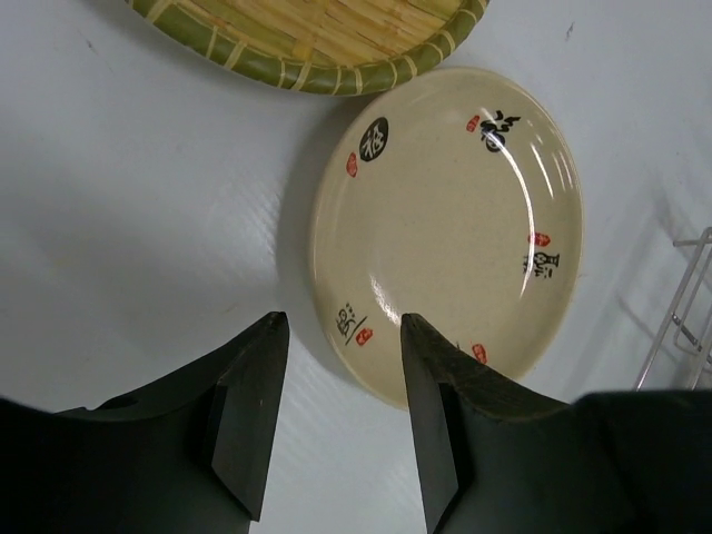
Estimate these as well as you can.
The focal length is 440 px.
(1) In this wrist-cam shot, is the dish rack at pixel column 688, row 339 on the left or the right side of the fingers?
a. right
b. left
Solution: a.
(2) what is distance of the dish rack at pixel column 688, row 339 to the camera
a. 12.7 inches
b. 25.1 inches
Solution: a.
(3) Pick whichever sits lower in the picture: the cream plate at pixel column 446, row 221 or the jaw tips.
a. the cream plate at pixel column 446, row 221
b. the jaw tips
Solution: b.
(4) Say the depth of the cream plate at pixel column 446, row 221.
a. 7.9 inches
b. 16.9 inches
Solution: a.
